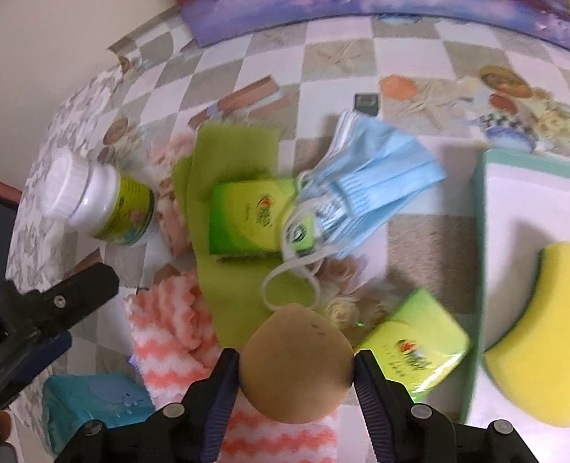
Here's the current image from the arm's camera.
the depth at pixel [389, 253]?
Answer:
6.6 inches
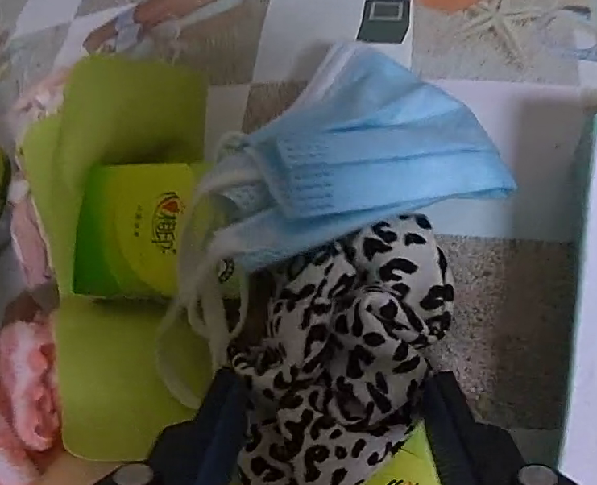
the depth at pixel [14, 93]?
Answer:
9.9 inches
